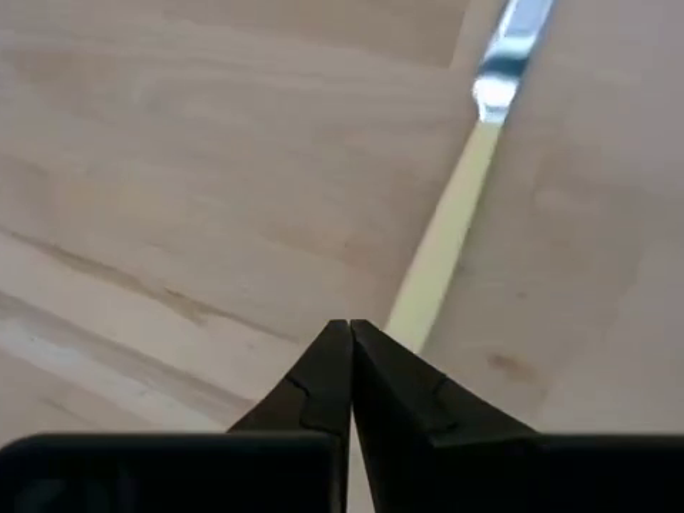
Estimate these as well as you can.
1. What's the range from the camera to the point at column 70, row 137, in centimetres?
25.6 cm
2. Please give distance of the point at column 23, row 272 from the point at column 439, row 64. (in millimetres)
286 mm
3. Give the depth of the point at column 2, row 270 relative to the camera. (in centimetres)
29.5 cm
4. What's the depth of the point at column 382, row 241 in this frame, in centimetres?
21.6 cm
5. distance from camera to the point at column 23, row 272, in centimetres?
29.0 cm
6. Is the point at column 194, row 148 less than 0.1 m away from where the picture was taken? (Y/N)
N
